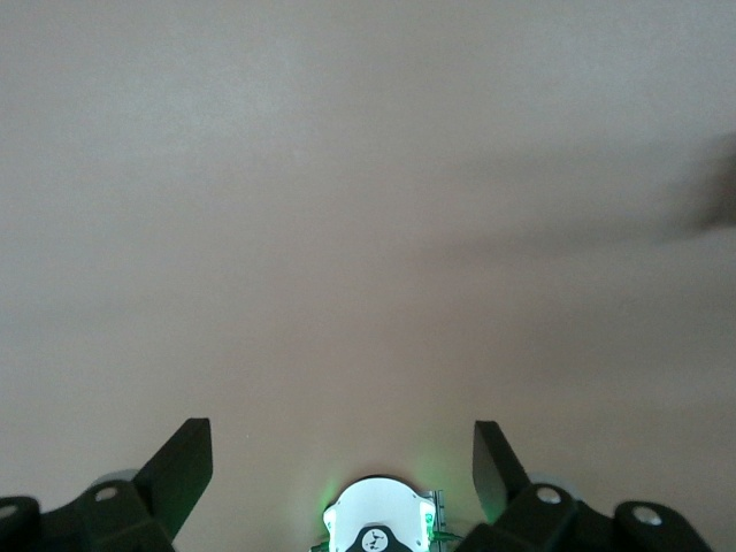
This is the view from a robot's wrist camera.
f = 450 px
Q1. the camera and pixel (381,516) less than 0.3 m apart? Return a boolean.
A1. False

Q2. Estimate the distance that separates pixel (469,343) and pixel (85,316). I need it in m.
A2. 0.558 m

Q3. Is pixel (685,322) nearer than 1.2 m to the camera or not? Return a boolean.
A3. True

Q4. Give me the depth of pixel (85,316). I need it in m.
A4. 0.642 m

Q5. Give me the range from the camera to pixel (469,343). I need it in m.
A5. 0.644 m

